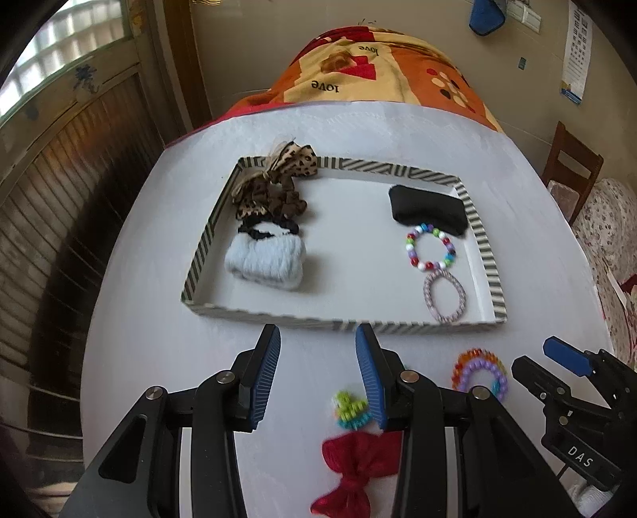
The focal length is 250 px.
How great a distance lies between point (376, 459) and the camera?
6.01 inches

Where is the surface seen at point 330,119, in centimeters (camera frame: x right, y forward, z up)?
(2.0, 36.0, 24.8)

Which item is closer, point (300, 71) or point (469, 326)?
point (469, 326)

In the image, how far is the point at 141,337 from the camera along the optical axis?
0.216m

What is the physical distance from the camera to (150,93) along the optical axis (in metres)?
0.378

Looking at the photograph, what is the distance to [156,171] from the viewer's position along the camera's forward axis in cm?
35.6

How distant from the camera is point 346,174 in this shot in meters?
0.334

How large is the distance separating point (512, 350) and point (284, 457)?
0.272 m

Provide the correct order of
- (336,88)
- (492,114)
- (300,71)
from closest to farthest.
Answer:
(336,88) < (300,71) < (492,114)

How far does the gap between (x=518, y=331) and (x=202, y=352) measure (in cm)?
36.7

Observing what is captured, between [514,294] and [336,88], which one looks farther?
[336,88]

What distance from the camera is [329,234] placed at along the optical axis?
28.9 centimetres

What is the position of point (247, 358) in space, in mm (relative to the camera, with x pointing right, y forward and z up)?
(-28, 88, -35)

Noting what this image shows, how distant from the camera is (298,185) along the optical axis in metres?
0.334

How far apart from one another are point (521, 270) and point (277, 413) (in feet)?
1.204

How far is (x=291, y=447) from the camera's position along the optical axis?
17.2 centimetres

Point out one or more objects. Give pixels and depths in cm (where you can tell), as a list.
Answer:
- leopard bow scrunchie (275, 187): 31.4 cm
- slatted wooden wall (52, 199)
- black hair tie (271, 229)
- striped-rim tray (342, 322): 19.9 cm
- orange patterned cloth (378, 80): 37.6 cm
- red bow (358, 470): 14.7 cm

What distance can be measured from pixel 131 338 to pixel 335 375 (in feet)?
0.762
